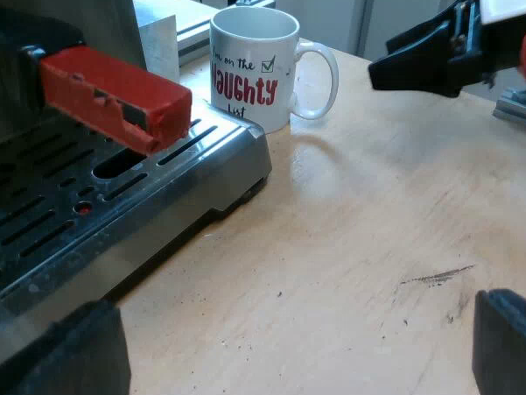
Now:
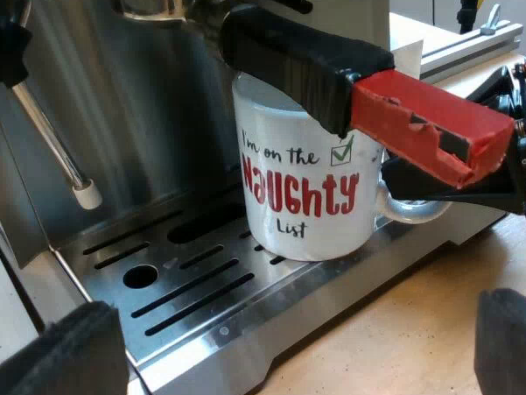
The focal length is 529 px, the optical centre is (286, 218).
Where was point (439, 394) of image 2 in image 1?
[212, 350]
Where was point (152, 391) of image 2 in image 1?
out of view
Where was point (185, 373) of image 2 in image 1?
out of view
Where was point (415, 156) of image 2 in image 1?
[107, 129]
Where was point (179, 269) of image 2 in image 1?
out of view
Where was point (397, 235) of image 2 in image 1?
[159, 208]
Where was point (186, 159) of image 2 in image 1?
out of view
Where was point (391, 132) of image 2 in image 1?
[82, 107]
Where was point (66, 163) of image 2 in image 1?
out of view
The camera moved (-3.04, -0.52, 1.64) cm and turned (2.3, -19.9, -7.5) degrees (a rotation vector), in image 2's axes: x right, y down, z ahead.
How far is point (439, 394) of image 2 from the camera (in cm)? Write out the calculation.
Same point in image 1: (212, 350)
Lens distortion: small
Corrected for the turn = (212, 350) rotated by (-2.3, 19.9, 7.5) degrees = (379, 375)
Disparity in x = 379 - 439 = -60 px
Pixels from centre = 379 - 286 = 93 px
Depth = (focal length × move right - pixels from centre × move ahead) / disparity = (529 × (-3.04) - 93 × 1.64) / (-60) = (-1608.16 - 152.52) / (-60) = -1760.68 / (-60) = 29.3 cm
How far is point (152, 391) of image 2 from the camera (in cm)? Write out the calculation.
Same point in image 1: out of view, so can't triangulate
Depth ≈ 24.9 cm
